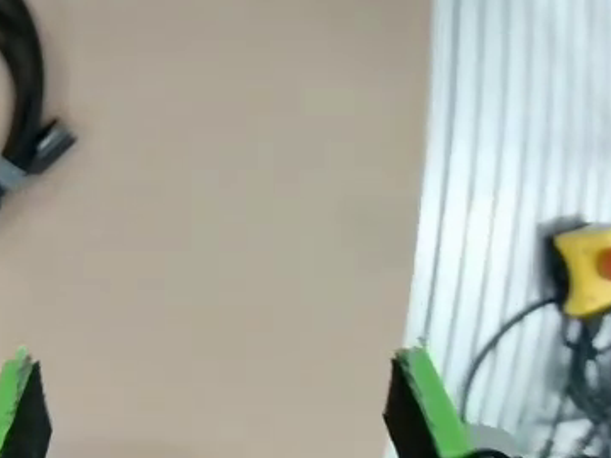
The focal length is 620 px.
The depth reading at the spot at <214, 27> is 33.4 centimetres.
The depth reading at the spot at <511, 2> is 56.5 centimetres.
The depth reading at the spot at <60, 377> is 33.8 centimetres.
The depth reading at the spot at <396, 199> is 38.8 centimetres.
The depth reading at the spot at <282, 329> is 37.7 centimetres.
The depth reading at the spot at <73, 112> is 31.6 centimetres.
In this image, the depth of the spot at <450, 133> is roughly 56.1 centimetres.
